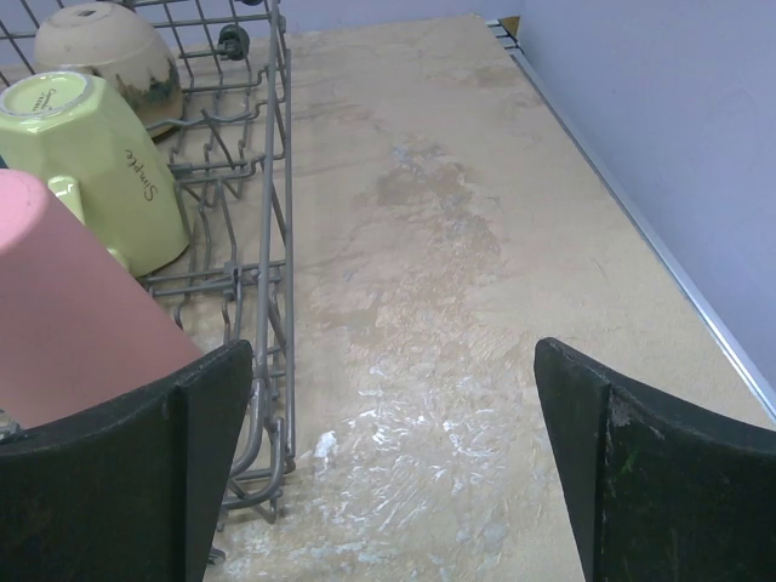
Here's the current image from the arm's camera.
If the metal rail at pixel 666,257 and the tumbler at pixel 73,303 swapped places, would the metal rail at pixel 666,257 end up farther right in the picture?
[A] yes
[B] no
[B] no
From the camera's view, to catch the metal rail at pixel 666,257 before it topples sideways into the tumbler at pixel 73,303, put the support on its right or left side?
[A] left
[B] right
[A] left
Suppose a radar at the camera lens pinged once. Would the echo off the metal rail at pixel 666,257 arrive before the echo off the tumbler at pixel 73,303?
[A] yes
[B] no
[B] no
